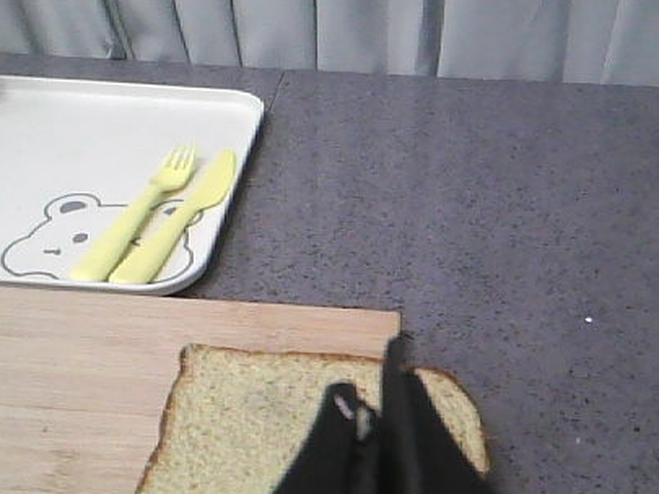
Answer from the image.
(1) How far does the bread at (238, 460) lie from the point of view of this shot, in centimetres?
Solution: Looking through the camera, the bread at (238, 460) is about 34.6 centimetres away.
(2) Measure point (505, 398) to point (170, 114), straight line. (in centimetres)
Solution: The direct distance between point (505, 398) and point (170, 114) works out to 38.1 centimetres.
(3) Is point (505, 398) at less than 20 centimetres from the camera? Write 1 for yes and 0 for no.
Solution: 0
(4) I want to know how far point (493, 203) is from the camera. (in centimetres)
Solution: From the viewpoint of this photo, point (493, 203) is 55.9 centimetres away.
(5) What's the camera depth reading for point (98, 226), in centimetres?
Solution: As far as I can tell, point (98, 226) is 52.8 centimetres from the camera.
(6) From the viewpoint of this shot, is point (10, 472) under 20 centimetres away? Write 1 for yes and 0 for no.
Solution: 0
